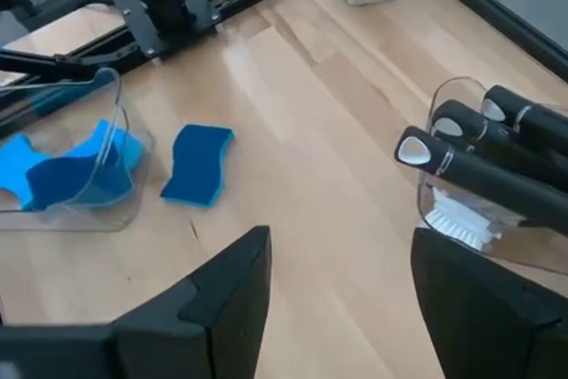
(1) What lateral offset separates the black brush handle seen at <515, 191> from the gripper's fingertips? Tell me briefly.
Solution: That's 0.160m right.
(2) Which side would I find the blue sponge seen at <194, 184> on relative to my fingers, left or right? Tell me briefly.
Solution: left
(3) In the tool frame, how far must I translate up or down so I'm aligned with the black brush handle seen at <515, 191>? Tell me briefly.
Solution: Move the gripper 0.067m down.
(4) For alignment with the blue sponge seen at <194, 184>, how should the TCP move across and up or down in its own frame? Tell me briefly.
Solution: It's 0.147m left and 0.114m down in the gripper's frame.
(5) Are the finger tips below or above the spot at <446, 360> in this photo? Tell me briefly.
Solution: In the photo, the finger tips are above the spot at <446, 360>.
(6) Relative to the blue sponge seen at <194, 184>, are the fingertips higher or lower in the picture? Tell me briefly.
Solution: The fingertips are lower in the picture.
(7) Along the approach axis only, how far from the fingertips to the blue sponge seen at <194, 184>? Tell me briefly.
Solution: 0.353m along the approach axis.
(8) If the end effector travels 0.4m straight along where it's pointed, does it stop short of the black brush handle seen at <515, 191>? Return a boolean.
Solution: false
